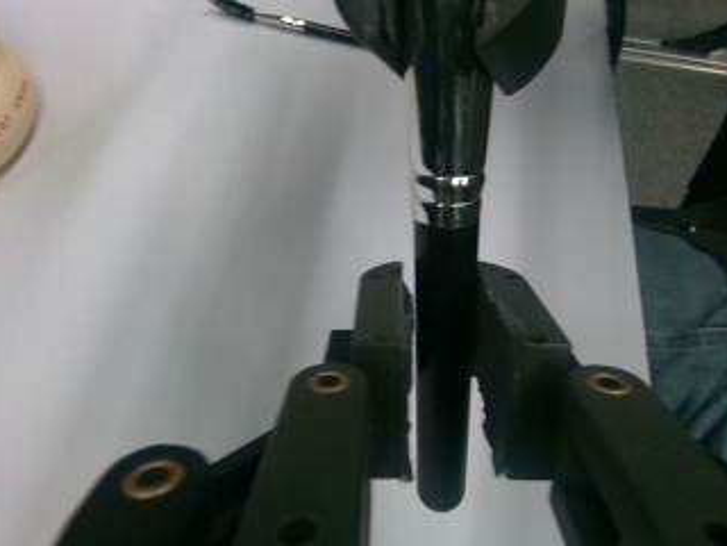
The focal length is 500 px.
(1) Say the depth of the silver ferrule at pixel (446,194).
Solution: 83 mm
(2) Give me the width of the silver ferrule at pixel (446,194), please.
Solution: 11 mm
